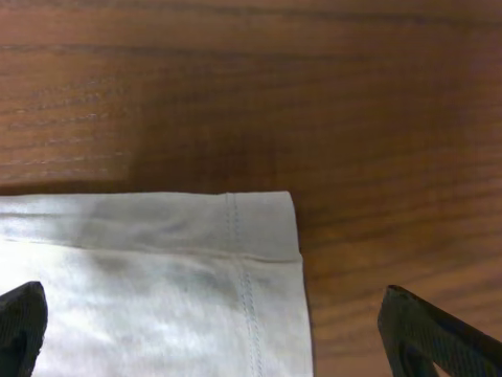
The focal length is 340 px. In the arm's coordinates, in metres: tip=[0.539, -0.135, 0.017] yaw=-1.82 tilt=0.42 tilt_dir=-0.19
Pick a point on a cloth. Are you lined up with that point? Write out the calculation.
Cloth: pixel (165, 268)
Going straight down, the gripper lands at: (214, 284)
Gap right in the image ≈ -0.017 m
Gap up in the image ≈ 0.006 m
Image right, in the arm's axes = (cos(yaw), sin(yaw)) = (cos(-1.82), sin(-1.82)) = (-0.247, -0.969)
Image up, in the arm's axes = (-sin(yaw), cos(yaw)) = (0.969, -0.247)
Move = gap right * image right + gap up * image up = -0.017 * (-0.247, -0.969) + 0.006 * (0.969, -0.247) = (0.010, 0.015) m
Target = tip + move = (0.539, -0.135) + (0.010, 0.015) = (0.549, -0.120) m
Length of the move = sqrt(0.010^2 + 0.015^2) = 0.018 m
Lined up (within 0.02 m)? 0.018 < 0.02, so yes
